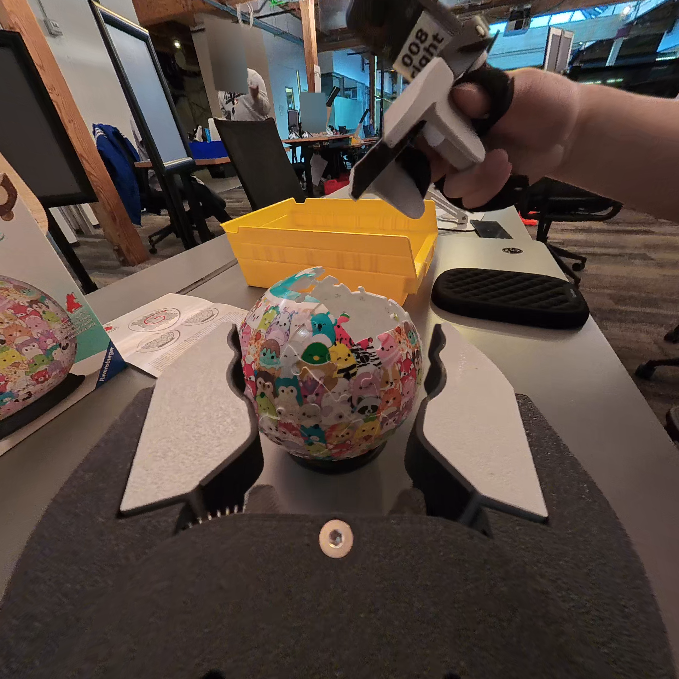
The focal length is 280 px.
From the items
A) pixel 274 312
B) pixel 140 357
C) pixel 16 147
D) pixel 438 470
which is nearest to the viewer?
pixel 438 470

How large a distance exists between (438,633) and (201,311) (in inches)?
17.45

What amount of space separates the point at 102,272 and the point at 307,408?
332.2cm

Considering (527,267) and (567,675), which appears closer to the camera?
(567,675)

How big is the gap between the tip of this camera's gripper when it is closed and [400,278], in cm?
24.3

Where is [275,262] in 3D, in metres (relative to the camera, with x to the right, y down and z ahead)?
(-0.095, -0.115, 0.426)

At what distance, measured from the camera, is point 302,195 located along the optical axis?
156.9 centimetres

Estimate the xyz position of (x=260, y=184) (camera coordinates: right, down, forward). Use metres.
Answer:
(-0.356, -0.695, 1.276)

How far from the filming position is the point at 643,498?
18.3 cm

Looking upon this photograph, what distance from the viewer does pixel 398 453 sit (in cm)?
21.7

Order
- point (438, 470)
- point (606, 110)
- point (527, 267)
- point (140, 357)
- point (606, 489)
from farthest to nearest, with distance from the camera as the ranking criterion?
point (527, 267) > point (140, 357) > point (606, 110) > point (606, 489) > point (438, 470)

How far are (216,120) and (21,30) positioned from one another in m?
1.998

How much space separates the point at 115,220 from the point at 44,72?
0.946m

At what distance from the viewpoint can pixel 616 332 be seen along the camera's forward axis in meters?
1.453

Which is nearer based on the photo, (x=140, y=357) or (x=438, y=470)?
(x=438, y=470)

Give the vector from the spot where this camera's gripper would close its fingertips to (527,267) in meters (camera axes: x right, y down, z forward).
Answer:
(0.324, -0.114, 0.344)

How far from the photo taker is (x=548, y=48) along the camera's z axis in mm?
1220

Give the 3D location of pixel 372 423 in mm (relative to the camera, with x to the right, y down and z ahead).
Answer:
(17, 42, 143)

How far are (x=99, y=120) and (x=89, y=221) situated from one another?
4.577 ft

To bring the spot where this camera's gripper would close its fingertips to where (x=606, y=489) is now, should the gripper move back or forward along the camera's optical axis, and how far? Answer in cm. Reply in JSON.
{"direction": "forward", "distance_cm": 4.5}

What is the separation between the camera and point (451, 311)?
1.243ft

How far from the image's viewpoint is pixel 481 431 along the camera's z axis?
7.4 centimetres

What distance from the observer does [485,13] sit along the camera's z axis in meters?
4.905

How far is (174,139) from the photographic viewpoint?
0.850 meters

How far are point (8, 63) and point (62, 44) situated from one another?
192.81 inches

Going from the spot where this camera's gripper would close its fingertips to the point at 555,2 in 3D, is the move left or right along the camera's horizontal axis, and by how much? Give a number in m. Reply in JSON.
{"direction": "right", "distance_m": 3.568}
